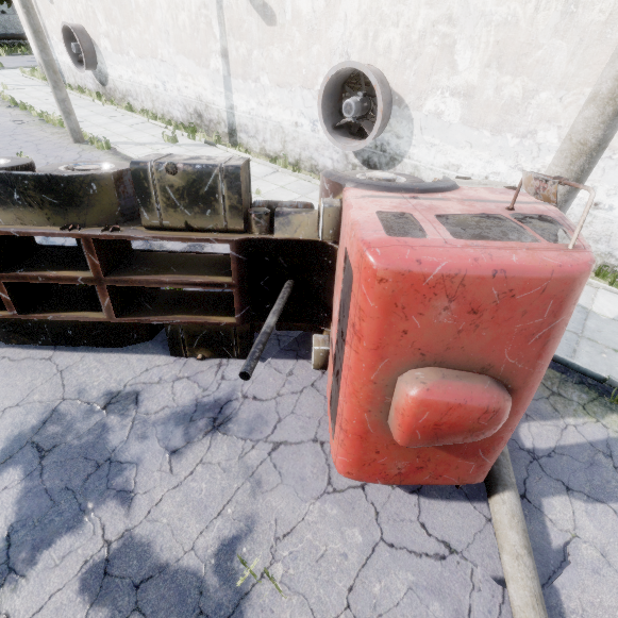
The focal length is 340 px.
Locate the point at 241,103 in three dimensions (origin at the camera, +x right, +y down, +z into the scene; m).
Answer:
(-2.58, -7.89, 12.92)

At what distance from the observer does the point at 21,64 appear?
28.4 m

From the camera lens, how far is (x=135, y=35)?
15042 millimetres

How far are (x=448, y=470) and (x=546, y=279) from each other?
231cm

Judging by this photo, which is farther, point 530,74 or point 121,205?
point 530,74

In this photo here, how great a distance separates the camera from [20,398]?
16.8 ft

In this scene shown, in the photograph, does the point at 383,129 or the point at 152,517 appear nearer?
the point at 152,517

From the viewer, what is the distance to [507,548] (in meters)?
3.74

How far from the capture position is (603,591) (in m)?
3.67

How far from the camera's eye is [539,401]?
5.45 m

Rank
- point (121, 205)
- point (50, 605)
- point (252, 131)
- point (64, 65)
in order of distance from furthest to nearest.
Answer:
point (64, 65)
point (252, 131)
point (121, 205)
point (50, 605)

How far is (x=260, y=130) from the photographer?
511 inches

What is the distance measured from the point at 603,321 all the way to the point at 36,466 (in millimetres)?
9966

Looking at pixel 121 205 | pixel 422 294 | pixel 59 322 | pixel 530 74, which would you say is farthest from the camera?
pixel 530 74

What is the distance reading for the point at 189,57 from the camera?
13525 millimetres

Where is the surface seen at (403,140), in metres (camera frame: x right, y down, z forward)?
(2.70, -4.80, 9.63)

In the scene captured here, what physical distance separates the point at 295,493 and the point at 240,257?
3.13 meters

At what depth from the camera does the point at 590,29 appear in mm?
6332

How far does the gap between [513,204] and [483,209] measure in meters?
0.28

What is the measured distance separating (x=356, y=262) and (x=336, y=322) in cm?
133

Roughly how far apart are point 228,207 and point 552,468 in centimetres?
559

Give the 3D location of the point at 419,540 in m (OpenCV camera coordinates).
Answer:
(1.27, 2.67, 3.98)
